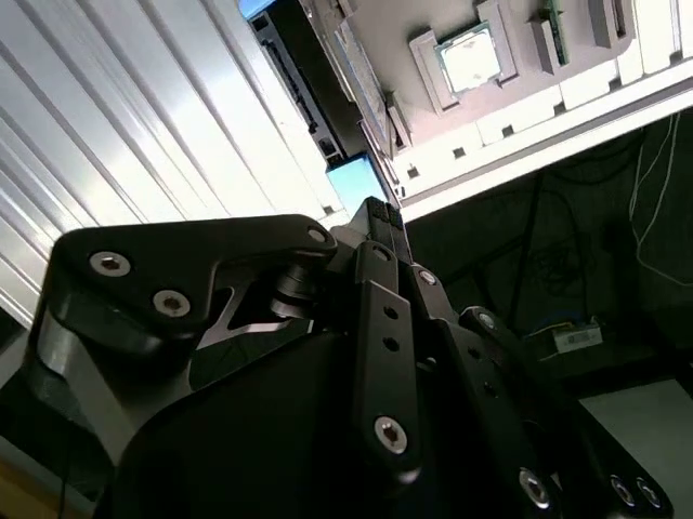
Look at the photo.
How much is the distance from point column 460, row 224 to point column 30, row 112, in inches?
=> 44.3 in
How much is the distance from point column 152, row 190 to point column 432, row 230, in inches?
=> 40.6 in
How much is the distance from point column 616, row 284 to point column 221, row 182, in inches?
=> 56.4 in
